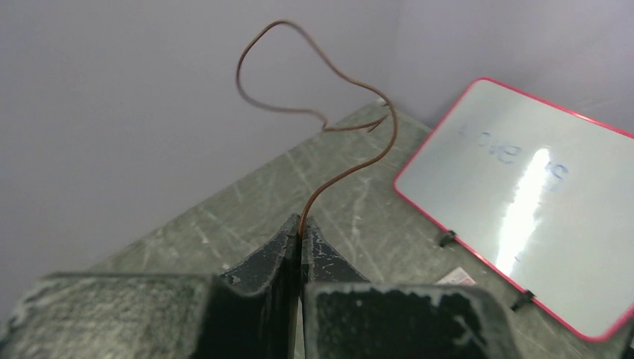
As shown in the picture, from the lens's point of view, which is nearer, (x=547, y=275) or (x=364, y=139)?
(x=547, y=275)

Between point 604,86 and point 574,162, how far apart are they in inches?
6.67

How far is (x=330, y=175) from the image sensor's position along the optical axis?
29.31 inches

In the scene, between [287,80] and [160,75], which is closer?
[160,75]

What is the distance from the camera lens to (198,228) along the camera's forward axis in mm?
648

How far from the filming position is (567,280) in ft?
1.62

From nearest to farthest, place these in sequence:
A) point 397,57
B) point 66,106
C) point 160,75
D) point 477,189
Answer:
point 66,106 < point 160,75 < point 477,189 < point 397,57

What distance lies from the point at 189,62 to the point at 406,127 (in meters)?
0.57

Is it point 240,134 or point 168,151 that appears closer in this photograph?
point 168,151

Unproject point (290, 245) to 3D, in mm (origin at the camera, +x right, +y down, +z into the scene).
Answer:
(-8, 20, 102)

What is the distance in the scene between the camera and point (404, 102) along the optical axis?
935mm

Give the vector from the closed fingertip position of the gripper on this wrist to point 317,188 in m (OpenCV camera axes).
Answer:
(0.009, -0.002, 0.544)

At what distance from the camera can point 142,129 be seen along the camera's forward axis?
51.9 cm

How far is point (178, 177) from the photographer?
0.62 m

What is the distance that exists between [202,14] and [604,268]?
2.328ft

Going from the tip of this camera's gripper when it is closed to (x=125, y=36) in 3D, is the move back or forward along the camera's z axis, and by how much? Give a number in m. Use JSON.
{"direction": "forward", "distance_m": 0.280}

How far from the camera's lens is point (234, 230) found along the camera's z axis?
0.65m

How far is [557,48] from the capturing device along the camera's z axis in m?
0.59

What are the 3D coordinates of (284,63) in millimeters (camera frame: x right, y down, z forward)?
(-63, -234, 641)

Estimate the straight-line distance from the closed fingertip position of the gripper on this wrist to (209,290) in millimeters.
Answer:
116

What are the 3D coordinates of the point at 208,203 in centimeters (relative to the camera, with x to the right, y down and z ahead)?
(-22.9, 4.7, 68.8)

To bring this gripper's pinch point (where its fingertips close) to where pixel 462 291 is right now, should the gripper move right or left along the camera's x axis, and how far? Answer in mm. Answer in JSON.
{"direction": "right", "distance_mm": 22}

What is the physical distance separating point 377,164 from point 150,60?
509 mm

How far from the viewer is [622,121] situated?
1.902ft

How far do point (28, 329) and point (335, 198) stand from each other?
67.3 cm

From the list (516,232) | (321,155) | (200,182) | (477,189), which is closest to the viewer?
(516,232)

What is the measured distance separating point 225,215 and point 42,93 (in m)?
0.36
